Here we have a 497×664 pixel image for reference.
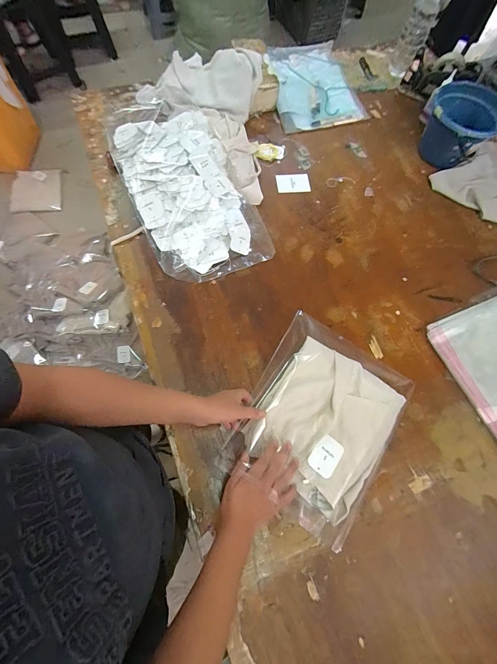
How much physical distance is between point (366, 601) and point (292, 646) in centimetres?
14.4

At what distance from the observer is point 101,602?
0.24 m

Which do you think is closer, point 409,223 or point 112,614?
point 112,614

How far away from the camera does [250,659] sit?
1.586 ft

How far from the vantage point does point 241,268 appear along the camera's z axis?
0.73 m

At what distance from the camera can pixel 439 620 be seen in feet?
1.68

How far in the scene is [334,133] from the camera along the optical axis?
89.3 centimetres

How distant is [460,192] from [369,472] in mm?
785

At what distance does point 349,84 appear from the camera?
3.092ft

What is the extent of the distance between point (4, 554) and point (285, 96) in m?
1.12

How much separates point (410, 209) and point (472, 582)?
826 mm

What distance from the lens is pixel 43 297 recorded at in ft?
4.23

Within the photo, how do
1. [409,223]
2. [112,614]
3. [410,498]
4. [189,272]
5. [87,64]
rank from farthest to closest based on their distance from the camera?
1. [87,64]
2. [409,223]
3. [189,272]
4. [410,498]
5. [112,614]

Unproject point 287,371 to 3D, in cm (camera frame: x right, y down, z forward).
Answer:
(8.2, 8.3, 63.1)

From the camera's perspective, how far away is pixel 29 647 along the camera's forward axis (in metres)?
0.18

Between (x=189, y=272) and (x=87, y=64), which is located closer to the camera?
(x=189, y=272)

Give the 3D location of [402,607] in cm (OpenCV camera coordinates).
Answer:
(26.5, 47.2, 51.4)

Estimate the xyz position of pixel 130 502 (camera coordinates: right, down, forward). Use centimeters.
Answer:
(-13.2, 18.9, 33.4)

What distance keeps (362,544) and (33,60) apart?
2.88 metres

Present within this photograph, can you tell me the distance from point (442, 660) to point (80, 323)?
1.37 m

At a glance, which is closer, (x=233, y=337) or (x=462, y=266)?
(x=233, y=337)

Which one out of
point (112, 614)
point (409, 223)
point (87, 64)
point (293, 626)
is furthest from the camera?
point (87, 64)

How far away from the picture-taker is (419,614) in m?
0.51
